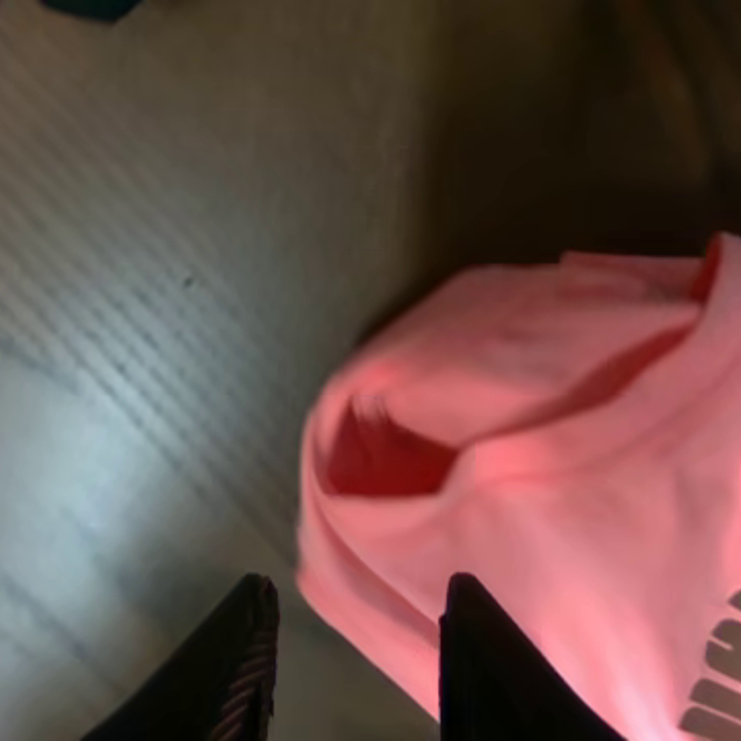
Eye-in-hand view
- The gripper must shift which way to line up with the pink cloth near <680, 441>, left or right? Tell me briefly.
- To grasp the pink cloth near <680, 441>, the jaws have to slide right.
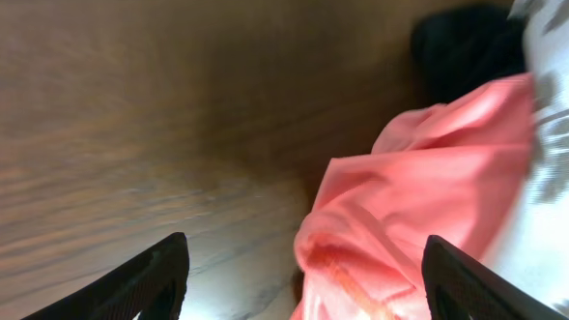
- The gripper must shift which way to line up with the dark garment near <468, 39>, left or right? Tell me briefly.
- To grasp the dark garment near <468, 39>, the jaws have to slide right.
